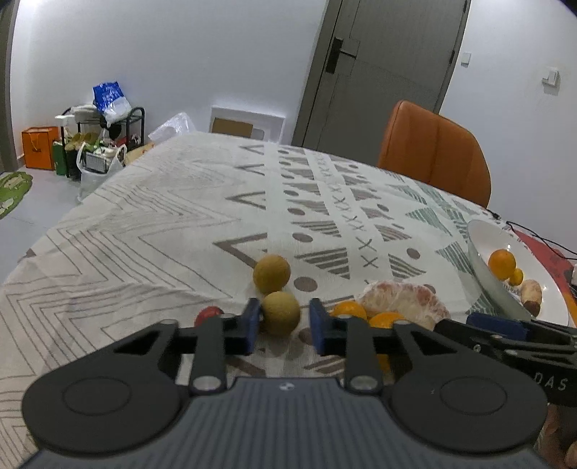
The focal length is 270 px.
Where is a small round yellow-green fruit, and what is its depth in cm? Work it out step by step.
Pixel: (271, 274)
Opposite edges: (257, 287), (285, 259)
Apparent size = sqrt((285 - 257)^2 + (287 - 259)^2) = 40 px
Real size: about 2.8 cm
Distance = focal length * real size / apparent size = 270 * 2.8 / 40 = 18.9 cm
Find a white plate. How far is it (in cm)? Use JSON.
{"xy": [487, 238], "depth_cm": 30.5}
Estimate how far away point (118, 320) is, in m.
0.136
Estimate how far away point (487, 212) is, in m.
0.488
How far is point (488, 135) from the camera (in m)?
1.007
